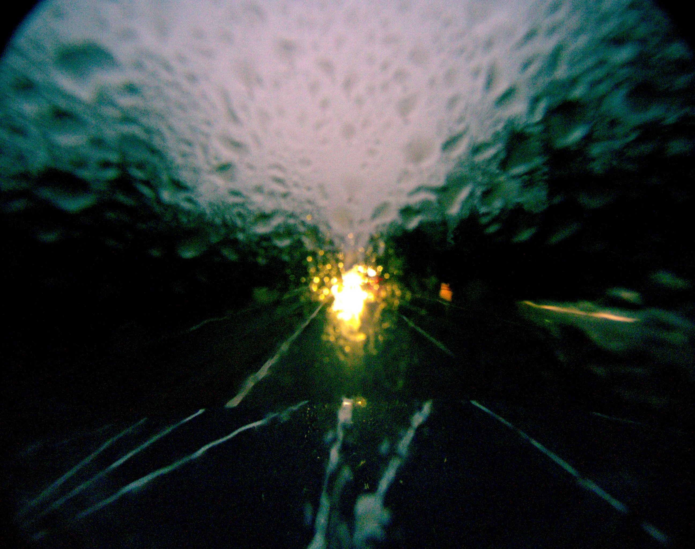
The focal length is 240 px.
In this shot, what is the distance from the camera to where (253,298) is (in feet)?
70.4

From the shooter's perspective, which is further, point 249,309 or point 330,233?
point 330,233

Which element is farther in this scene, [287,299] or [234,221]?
[234,221]

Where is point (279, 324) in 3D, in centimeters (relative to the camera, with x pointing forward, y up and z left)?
(909, -176, 257)

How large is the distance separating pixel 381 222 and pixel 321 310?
67813 mm

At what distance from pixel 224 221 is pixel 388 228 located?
49038mm

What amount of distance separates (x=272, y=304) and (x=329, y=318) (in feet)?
25.1

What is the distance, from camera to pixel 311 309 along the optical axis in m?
12.8

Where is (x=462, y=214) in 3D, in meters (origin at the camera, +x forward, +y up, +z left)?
(44.63, 11.48, -20.86)

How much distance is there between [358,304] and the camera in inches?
524

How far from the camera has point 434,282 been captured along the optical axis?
34870 mm

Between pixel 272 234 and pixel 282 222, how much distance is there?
3143 centimetres

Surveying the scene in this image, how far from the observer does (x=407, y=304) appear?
13100 millimetres

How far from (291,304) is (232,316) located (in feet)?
15.5

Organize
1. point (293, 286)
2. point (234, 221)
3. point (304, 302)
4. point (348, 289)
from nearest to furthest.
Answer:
point (304, 302) < point (348, 289) < point (293, 286) < point (234, 221)

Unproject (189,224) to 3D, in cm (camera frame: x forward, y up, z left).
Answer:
(1436, 312, 935)

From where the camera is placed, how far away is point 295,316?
10756mm

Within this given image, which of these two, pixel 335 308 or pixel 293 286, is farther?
pixel 293 286

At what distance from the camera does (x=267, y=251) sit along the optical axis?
2748 cm

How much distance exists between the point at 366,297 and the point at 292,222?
55944 mm

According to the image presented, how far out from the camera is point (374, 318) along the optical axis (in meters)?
9.34

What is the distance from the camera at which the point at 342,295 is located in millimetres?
20247

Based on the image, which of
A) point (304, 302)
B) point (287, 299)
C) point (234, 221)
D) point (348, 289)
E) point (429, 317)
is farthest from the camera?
point (234, 221)
